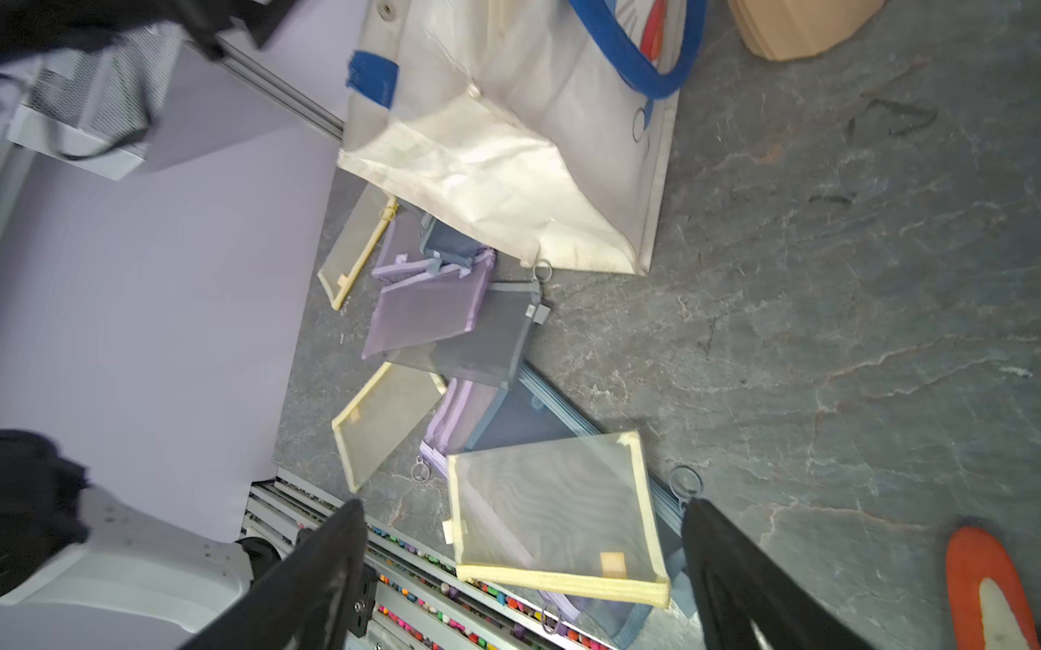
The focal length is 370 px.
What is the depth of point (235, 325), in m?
0.670
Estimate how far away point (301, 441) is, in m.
0.639
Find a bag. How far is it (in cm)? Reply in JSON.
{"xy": [507, 125], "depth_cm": 20.4}
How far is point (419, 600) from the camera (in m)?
0.432
